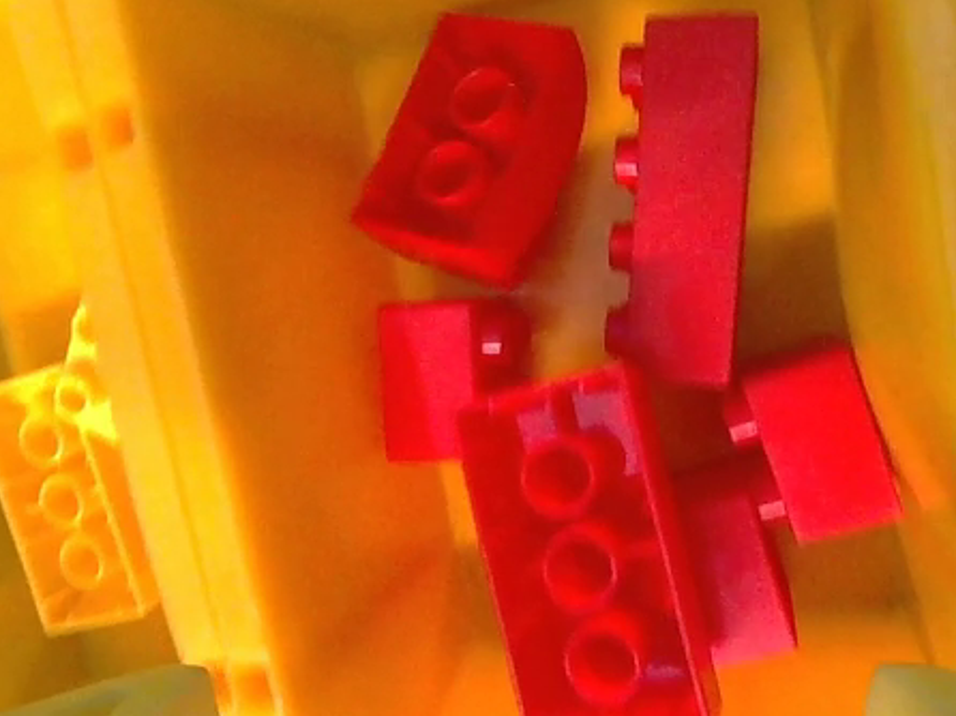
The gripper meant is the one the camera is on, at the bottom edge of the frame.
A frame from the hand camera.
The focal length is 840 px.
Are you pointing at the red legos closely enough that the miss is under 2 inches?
Yes
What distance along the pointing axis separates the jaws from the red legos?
1.8 inches
